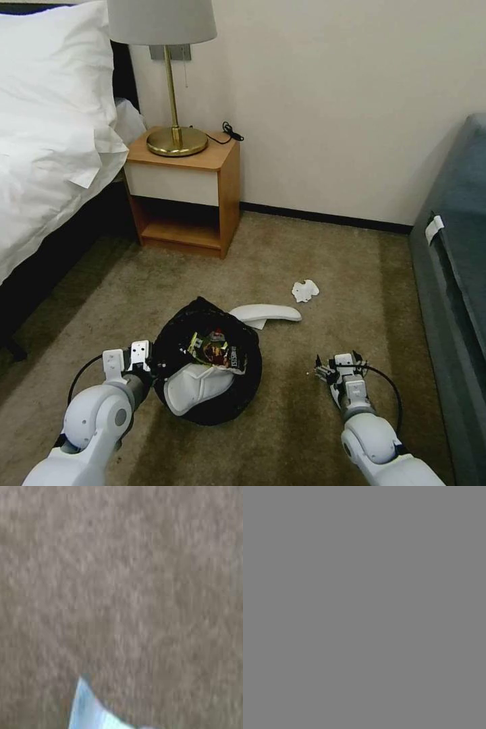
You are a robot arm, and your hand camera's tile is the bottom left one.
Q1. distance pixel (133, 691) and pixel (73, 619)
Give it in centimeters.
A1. about 4.9 cm

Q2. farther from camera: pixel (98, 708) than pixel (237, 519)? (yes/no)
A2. no

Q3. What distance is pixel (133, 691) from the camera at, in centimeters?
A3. about 23.2 cm

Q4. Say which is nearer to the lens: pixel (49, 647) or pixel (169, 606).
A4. pixel (49, 647)

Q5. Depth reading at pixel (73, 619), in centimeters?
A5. about 24.2 cm

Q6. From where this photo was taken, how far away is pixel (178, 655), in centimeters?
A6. about 25.2 cm

